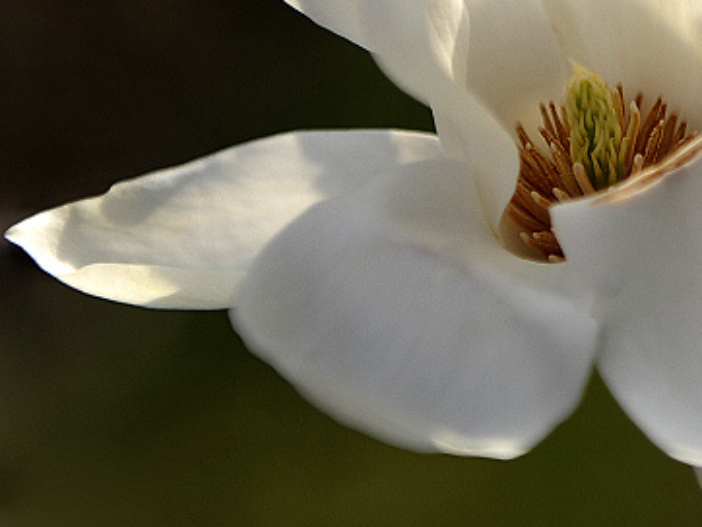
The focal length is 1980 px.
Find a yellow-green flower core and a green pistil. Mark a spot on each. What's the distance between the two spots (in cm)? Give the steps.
Yellow-green flower core: pixel (584, 154), depth ≈ 23.5 cm
Green pistil: pixel (596, 128), depth ≈ 23.4 cm
Gap across the image ≈ 0.3 cm
Depth gap = 23.5 − 23.4 = 0.1 cm
Distance = √(gap across the image² + depth gap²) = √(0.3² + 0.1²) = 0.3 cm
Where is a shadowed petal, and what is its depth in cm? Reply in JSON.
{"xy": [206, 216], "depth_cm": 21.5}
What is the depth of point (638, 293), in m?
0.201
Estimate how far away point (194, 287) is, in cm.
21.2
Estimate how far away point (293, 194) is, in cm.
21.8
